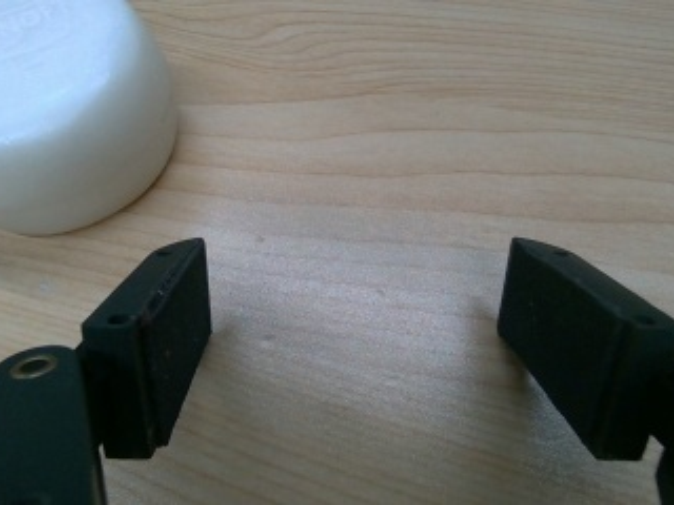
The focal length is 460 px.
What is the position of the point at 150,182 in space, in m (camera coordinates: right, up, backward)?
(-0.050, 0.019, -0.120)

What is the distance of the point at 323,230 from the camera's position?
0.120 meters

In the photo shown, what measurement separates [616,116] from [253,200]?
111mm

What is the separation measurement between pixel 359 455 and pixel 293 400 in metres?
0.018

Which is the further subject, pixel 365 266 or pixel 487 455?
pixel 365 266

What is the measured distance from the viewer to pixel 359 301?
110mm

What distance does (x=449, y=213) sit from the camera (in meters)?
0.123

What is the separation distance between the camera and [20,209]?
0.333ft

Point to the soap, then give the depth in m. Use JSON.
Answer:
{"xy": [17, 104], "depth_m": 0.093}

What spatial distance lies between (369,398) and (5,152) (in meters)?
0.092

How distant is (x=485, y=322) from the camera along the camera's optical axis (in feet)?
0.354

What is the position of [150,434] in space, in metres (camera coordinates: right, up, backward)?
(-0.027, -0.027, -0.065)

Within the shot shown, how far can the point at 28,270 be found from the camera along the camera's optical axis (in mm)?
113

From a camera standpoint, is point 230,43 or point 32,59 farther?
point 230,43

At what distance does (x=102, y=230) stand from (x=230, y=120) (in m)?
0.049

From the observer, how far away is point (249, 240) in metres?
0.118

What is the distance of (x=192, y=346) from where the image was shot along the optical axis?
83mm
